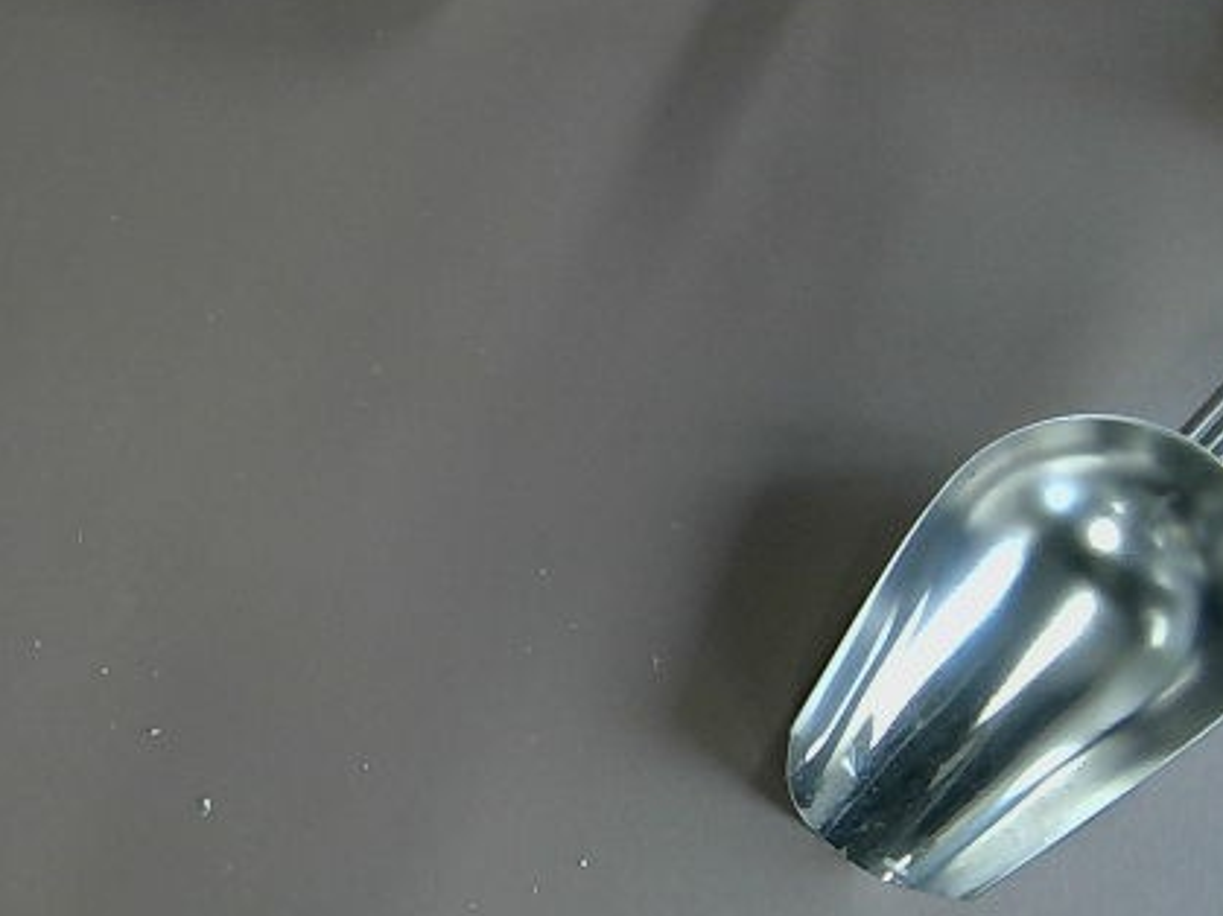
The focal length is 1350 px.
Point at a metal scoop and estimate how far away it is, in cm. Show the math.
Location: (1072, 614)
Edge pixels: (1004, 438), (1211, 728)
Size in pixels = √((1211 - 1004)² + (728 - 438)²) = 356 px
Real size ≈ 9.6 cm
Depth = focal length · real size / size in pixels = 1350 · 9.6 / 356 = 36.4 cm
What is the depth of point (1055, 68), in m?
0.443
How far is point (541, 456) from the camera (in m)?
0.422
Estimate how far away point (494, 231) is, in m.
0.436
